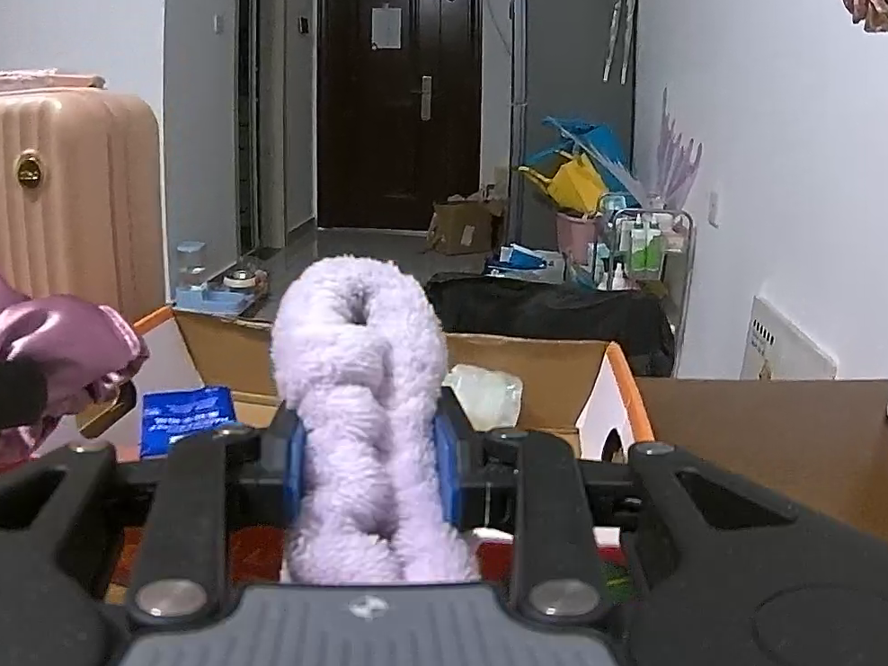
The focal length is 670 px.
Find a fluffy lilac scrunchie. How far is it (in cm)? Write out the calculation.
Pixel: (370, 405)
Endpoints: (290, 425), (453, 417)
Size in pixels = √((453 - 290)² + (425 - 417)²) = 163 px
True size ≈ 3.0 cm
Distance = focal length × true size / size in pixels = 670 × 3.0 / 163 = 12.3 cm
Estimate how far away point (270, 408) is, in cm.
49.2
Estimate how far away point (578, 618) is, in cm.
5.3
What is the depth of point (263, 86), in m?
4.018
